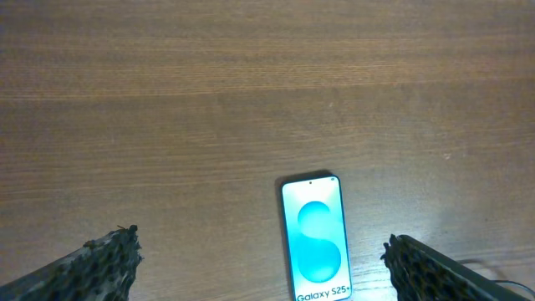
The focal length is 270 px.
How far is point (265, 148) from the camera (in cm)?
32.9
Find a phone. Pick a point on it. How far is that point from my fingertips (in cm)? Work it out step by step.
Where the fingertips would meet: at (265, 247), depth ≈ 9.5 cm
Phone: at (313, 208), depth ≈ 32.9 cm
Forward = object depth - fingertip depth = 32.9 - 9.5 = 23.4 cm
Right of the fingertips ≈ 5.6 cm
Down from the fingertips ≈ 3.6 cm
Straight-line distance = sqrt(forward^2 + right^2 + down^2) = sqrt(23.4^2 + 5.6^2 + 3.6^2) = 24.3 cm
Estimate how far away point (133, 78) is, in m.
0.303
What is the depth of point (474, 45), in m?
0.378
